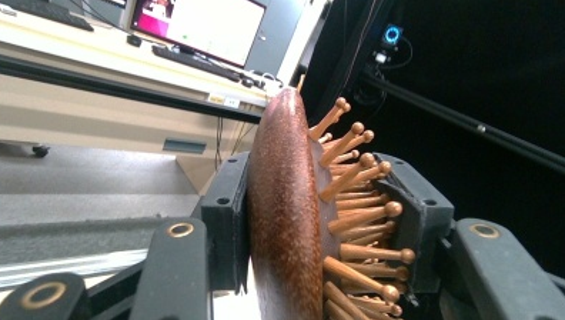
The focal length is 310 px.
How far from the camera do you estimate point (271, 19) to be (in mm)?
4294

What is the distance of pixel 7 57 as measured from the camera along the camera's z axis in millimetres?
759

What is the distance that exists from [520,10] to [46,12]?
67.37 inches

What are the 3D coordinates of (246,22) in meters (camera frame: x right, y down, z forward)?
(-0.198, -0.748, 1.677)

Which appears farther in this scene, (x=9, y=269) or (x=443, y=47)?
(x=443, y=47)

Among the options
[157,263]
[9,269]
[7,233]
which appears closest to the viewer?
[157,263]

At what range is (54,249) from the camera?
1.162 m

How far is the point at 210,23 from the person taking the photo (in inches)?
62.59

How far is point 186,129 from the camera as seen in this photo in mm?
1478

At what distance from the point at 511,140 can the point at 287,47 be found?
13.302 feet

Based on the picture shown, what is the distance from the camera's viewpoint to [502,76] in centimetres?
105.5

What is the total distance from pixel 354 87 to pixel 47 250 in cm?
141.9

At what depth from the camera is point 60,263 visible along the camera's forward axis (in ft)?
3.607

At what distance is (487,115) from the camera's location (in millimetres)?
1077

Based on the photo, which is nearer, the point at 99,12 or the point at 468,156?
the point at 468,156

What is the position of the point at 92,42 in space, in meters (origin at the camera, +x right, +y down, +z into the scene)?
(-0.702, -0.434, 1.131)

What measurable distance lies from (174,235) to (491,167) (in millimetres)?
1253

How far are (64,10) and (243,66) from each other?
33.87 inches

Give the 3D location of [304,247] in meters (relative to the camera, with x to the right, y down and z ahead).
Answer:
(0.005, 0.020, 0.072)

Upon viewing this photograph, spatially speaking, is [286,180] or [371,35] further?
[371,35]

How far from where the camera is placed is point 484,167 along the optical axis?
3.581ft

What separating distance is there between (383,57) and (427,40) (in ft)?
0.627

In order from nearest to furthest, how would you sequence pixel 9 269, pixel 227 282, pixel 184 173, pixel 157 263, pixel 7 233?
1. pixel 157 263
2. pixel 227 282
3. pixel 9 269
4. pixel 7 233
5. pixel 184 173
